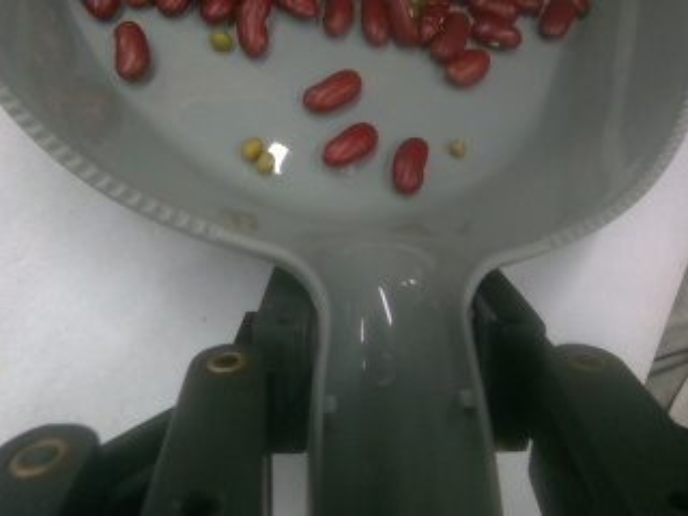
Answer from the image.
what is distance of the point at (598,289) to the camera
138 mm
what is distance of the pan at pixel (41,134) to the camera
66 mm
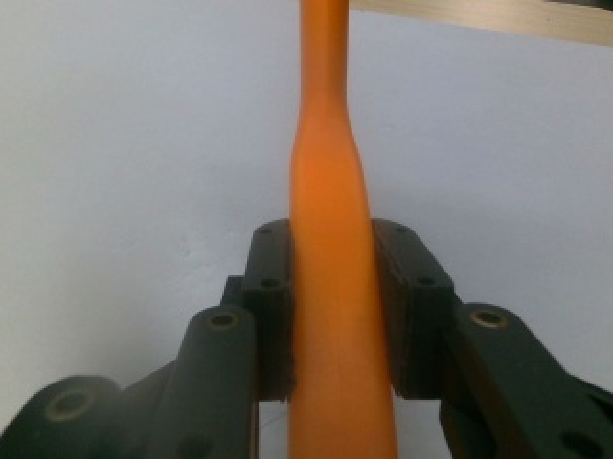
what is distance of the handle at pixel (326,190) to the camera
116 mm
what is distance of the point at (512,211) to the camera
209 mm
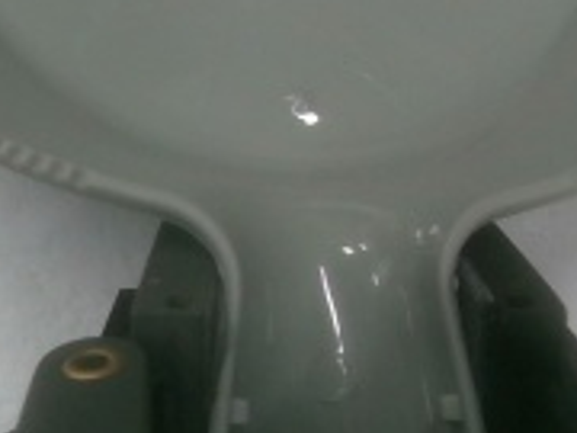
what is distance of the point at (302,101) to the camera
122 mm
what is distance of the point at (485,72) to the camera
127 mm
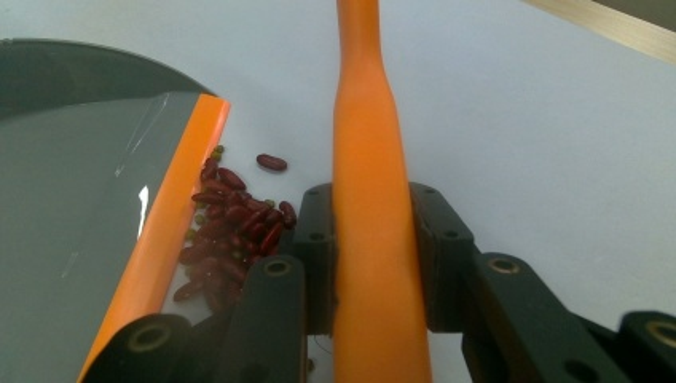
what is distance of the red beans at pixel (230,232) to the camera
151 mm
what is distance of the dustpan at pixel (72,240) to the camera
152 mm
